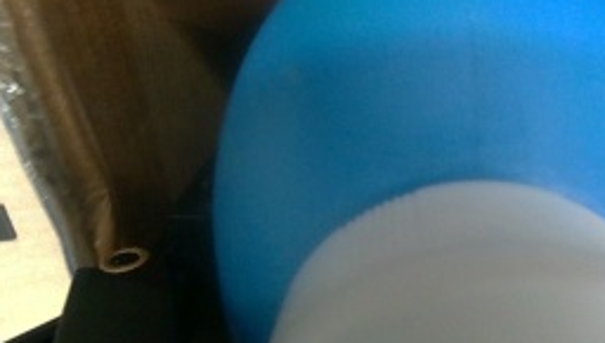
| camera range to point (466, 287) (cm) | 5.5 |
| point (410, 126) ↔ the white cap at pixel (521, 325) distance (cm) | 3.3 |
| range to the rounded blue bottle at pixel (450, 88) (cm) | 7.3 |
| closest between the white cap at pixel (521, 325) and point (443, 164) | white cap at pixel (521, 325) |
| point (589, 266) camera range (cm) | 5.5 |
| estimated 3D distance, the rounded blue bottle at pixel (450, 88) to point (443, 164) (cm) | 1.1 |
